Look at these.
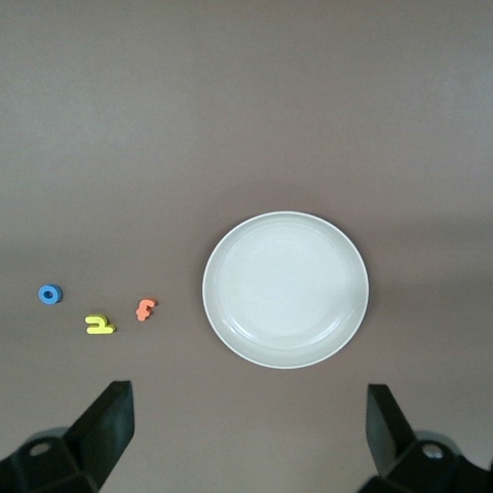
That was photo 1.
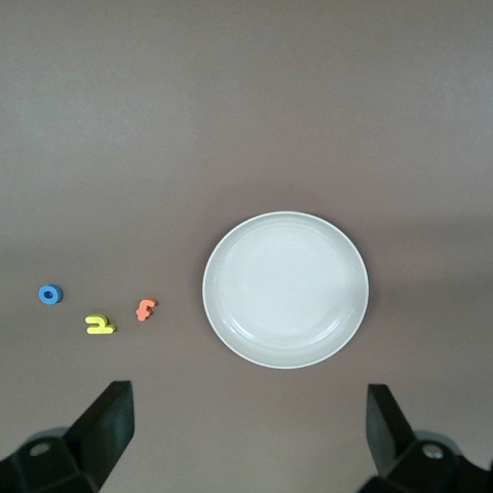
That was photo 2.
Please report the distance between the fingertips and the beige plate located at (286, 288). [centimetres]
approximately 33.2 cm
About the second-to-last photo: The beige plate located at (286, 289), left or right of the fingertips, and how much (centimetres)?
right 2.2 cm
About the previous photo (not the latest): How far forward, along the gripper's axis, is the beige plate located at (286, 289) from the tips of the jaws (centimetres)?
approximately 33.0 cm
